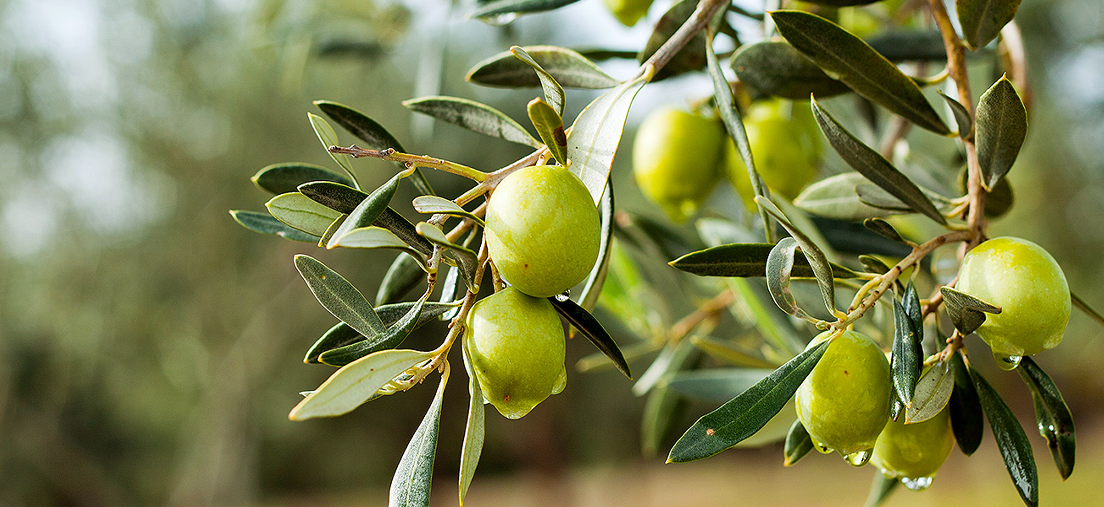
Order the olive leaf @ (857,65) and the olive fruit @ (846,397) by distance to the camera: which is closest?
The olive fruit
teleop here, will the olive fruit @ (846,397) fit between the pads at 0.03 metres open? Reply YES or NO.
YES
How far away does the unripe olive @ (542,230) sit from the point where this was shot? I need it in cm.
About 13.5 centimetres
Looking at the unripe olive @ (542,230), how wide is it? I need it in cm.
About 2.2 centimetres
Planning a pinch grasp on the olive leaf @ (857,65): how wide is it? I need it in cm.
About 0.9 centimetres
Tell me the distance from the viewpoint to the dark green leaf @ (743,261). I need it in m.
About 0.165 metres
